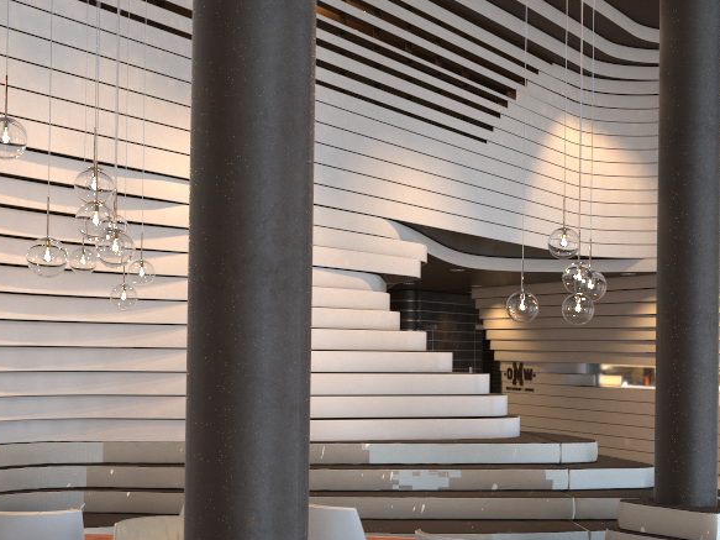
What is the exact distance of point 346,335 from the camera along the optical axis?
905 cm

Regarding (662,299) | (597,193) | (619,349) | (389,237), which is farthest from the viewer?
(619,349)

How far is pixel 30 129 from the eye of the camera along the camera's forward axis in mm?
6851

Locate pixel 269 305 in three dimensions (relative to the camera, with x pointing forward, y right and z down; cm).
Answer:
(311, -26, 10)

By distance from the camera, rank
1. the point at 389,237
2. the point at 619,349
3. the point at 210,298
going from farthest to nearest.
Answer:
1. the point at 619,349
2. the point at 389,237
3. the point at 210,298

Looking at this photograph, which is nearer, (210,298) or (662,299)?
(210,298)

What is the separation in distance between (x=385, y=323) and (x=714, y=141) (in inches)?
142

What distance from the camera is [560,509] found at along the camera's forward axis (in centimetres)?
817

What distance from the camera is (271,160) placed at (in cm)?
314

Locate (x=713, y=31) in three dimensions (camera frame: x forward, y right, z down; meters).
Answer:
(6.95, 2.16, -1.46)

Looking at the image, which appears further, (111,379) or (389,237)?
(389,237)

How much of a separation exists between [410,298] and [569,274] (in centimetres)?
1421

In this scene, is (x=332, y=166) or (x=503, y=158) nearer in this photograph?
(x=332, y=166)

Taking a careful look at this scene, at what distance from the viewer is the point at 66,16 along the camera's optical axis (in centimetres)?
714

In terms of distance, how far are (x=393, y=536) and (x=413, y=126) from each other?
4.73m

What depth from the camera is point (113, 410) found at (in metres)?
8.08

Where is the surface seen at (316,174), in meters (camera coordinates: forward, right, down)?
(9.50, -0.38, -0.82)

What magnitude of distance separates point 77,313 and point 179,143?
4.78 ft

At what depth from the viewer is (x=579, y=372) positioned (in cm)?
1761

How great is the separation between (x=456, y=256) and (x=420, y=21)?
3598 millimetres

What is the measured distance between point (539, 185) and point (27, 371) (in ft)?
24.1

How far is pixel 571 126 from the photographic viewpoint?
14306 millimetres

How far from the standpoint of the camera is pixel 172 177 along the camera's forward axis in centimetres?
807
